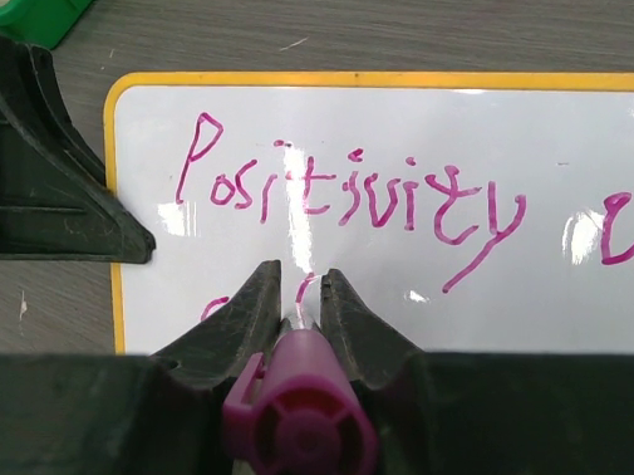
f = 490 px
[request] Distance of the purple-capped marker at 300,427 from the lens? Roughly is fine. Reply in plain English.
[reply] It's 6 cm away.
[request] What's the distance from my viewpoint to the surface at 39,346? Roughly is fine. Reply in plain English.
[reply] I'd estimate 35 cm.
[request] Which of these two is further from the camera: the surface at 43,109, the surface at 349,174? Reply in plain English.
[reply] The surface at 43,109 is more distant.
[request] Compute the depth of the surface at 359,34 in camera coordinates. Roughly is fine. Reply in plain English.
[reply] It's about 38 cm away.
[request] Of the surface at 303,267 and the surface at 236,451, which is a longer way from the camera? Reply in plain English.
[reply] It's the surface at 303,267.
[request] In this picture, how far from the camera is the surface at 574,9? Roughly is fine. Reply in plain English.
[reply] Close to 33 cm.
